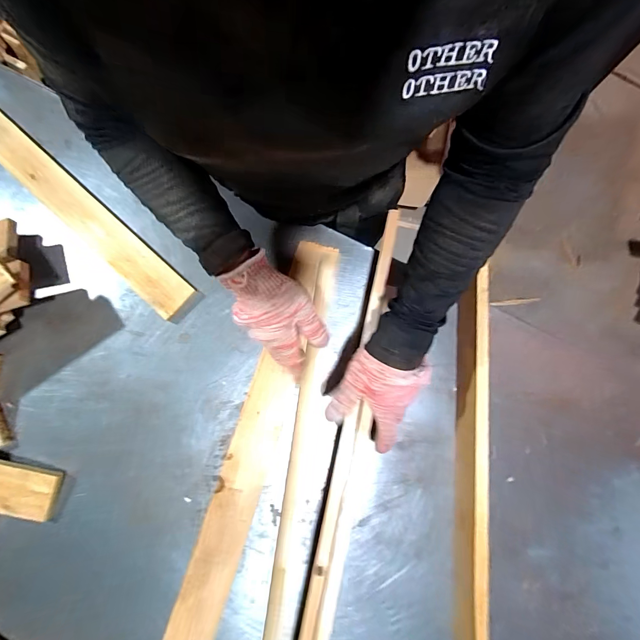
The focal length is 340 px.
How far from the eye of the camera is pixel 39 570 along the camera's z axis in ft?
1.406

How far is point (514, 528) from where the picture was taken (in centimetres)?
45.6

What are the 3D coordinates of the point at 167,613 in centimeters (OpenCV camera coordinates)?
(-19.2, 36.6, 42.3)

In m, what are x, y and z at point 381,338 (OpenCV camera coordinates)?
(0.066, 0.020, 0.373)

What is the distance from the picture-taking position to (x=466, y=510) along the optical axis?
16.36 inches

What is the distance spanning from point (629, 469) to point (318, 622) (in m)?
0.435

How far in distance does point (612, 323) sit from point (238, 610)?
4.801ft

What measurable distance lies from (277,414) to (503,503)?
1.034 ft

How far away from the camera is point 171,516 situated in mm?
443

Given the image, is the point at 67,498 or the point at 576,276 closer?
the point at 67,498

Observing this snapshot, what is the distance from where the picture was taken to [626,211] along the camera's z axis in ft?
4.498

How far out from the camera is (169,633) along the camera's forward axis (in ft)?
1.320

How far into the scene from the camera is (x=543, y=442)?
47.0 centimetres

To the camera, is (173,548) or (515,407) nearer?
(173,548)

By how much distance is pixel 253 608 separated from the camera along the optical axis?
42.6 centimetres

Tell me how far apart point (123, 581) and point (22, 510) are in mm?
156

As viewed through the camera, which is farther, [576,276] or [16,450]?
[576,276]

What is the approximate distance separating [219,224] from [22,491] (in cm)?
42.9

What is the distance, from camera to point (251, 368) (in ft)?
1.563

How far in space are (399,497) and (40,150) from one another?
28.90 inches

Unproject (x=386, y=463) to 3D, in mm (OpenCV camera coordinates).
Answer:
(88, 193, 468)
